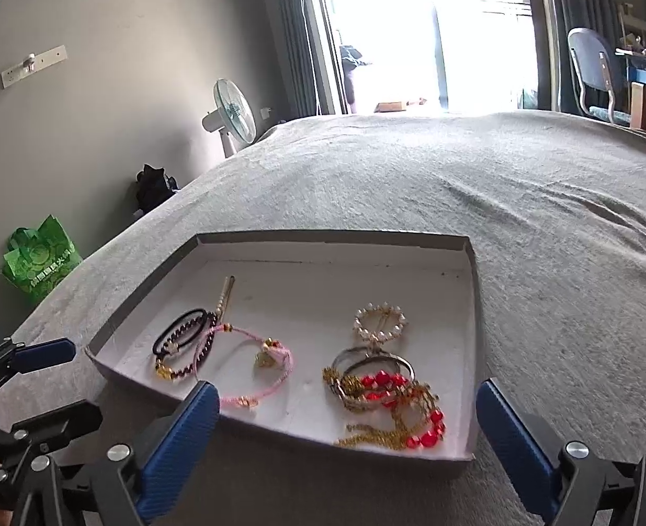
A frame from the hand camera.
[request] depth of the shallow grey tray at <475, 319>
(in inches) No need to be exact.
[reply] 7in, roughly.
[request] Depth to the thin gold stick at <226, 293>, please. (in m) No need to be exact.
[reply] I'd estimate 0.30m.
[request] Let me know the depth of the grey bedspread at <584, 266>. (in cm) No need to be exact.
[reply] Estimated at 23cm.
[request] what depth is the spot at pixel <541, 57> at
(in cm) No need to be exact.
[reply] Maybe 154cm.
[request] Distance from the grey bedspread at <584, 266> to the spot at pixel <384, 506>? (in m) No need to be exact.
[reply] Estimated: 0.27m.
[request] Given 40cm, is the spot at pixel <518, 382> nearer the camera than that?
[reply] Yes
